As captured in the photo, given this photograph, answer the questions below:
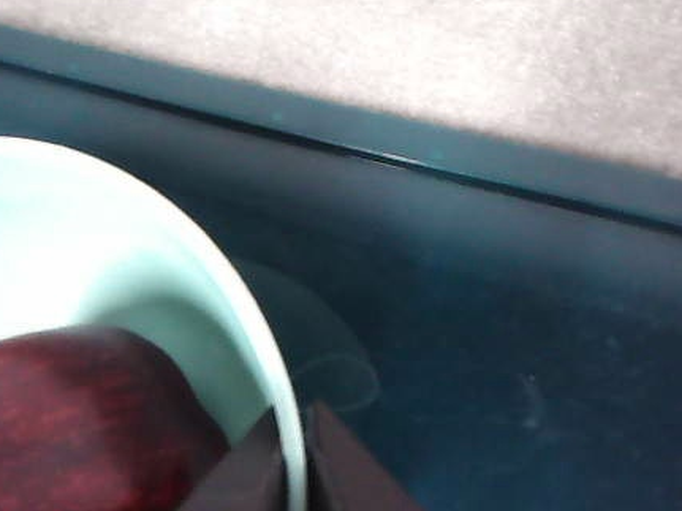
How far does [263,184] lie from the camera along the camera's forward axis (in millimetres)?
172

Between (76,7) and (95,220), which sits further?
(76,7)

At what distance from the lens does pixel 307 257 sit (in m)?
0.167

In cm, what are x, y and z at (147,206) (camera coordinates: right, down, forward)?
(-3.1, -0.8, 11.2)

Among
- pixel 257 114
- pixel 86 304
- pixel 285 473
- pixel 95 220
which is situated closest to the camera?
pixel 285 473

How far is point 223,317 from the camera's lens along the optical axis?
0.421 ft

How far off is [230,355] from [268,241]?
0.035 m

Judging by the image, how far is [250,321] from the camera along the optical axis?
0.105 meters

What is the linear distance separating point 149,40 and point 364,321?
95 mm

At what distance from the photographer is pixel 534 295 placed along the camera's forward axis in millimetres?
159

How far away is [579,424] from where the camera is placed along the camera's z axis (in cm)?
15.2

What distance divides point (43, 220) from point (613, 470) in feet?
0.404

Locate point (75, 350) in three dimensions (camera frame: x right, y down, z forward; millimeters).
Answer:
(-48, 17, 126)

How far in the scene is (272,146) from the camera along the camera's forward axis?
0.174 meters

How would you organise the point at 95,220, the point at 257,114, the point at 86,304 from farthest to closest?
the point at 257,114 > the point at 86,304 > the point at 95,220

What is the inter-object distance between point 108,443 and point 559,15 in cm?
13.8

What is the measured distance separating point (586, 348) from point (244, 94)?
0.098 meters

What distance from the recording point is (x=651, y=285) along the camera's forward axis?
155 millimetres

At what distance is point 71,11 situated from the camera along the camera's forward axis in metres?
0.193

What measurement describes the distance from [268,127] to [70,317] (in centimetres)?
6.4

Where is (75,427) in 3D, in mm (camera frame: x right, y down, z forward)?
(-43, 28, 114)

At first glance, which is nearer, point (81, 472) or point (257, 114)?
point (81, 472)
